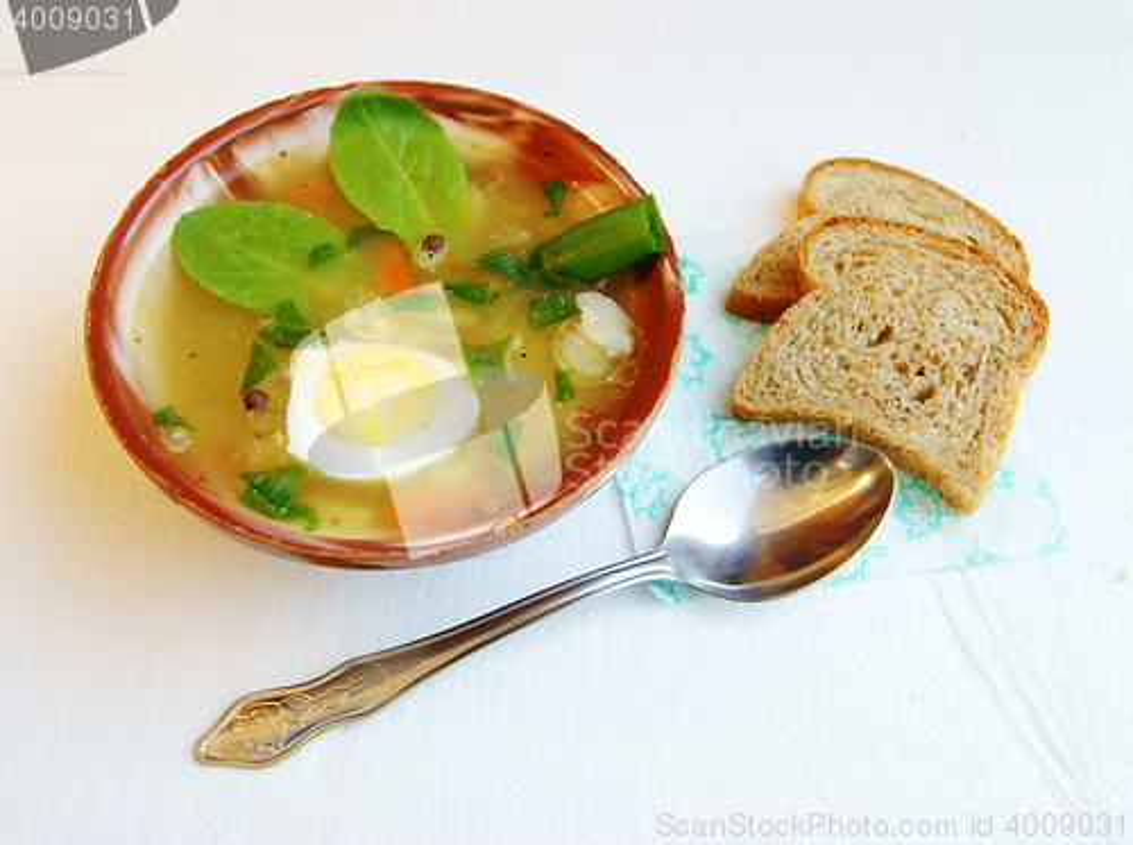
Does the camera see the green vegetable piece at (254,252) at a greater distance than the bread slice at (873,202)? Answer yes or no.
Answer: no
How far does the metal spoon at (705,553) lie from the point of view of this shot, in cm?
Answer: Maybe 27.7 centimetres.
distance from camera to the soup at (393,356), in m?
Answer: Its depth is about 0.275 metres.
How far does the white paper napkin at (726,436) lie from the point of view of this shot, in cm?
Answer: Around 30.0 centimetres.
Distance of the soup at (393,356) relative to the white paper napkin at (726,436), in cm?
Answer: I'd say 9.1 centimetres.
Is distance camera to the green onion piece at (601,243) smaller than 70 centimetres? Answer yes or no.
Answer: yes
